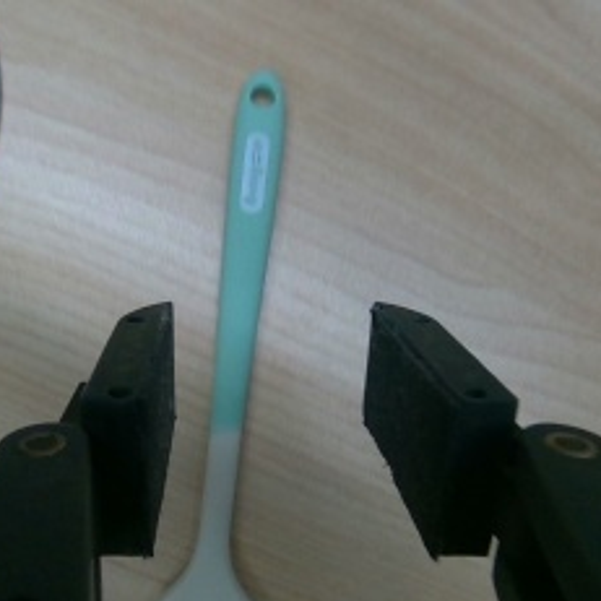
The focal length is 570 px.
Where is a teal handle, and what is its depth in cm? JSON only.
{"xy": [258, 123], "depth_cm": 17.3}
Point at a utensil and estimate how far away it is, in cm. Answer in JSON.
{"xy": [204, 599], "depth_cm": 16.6}
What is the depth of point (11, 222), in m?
0.174
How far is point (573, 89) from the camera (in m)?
0.179
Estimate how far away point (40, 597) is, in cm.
4.8
